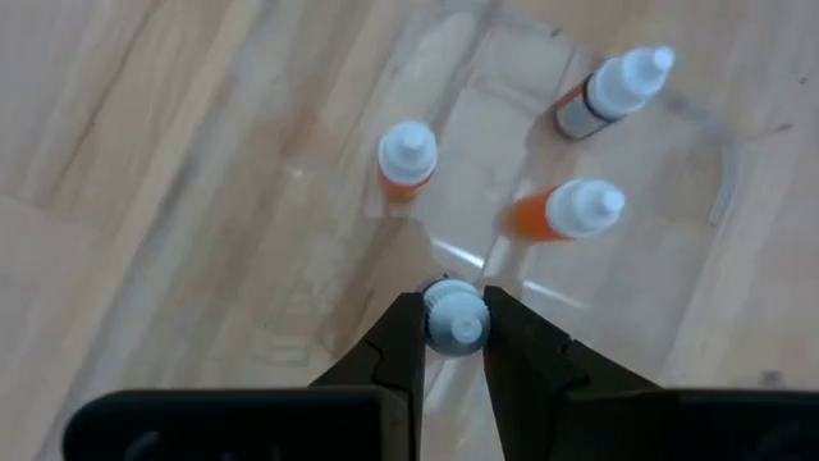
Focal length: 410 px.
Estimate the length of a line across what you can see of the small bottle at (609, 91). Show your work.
Physical span: about 4.6 cm
Opposite edges: (555, 120), (673, 58)
Span in pixels = sqrt((673 - 555)^2 + (120 - 58)^2) = 133 px
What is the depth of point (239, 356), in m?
0.147
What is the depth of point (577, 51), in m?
0.164
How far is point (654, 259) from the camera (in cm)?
16.3
